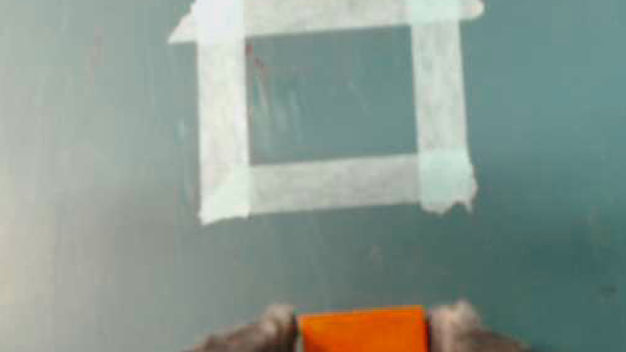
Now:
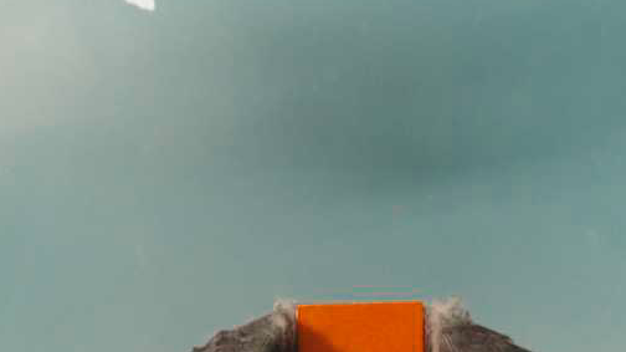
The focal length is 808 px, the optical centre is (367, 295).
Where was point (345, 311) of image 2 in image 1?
moved
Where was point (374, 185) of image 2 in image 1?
out of view
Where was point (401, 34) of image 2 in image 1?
out of view
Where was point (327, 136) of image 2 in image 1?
out of view
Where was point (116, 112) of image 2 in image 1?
out of view
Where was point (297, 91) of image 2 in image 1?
out of view
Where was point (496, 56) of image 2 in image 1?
out of view
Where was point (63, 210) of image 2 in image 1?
out of view
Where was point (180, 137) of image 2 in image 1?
out of view
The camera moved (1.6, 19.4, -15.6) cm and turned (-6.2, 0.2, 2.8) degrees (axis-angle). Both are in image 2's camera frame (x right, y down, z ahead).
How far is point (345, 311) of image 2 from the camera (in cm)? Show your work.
Same point in image 1: it moved, so can't triangulate
Depth by eye ~ 15.4 cm
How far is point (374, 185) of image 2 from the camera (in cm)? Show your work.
Same point in image 1: out of view, so can't triangulate
Depth by eye ~ 32.7 cm
